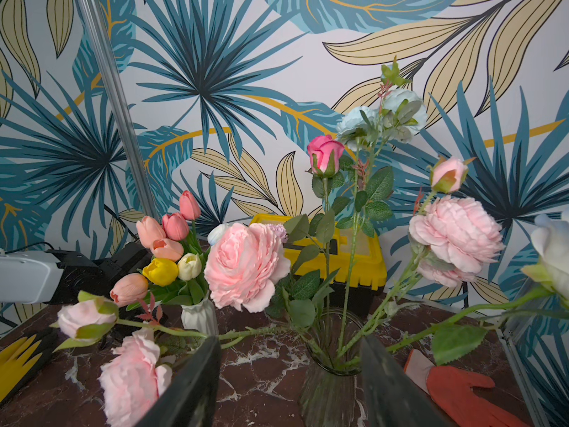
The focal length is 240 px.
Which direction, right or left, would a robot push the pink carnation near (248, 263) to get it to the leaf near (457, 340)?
Right
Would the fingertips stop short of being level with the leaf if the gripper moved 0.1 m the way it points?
No
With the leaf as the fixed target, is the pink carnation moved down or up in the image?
Down
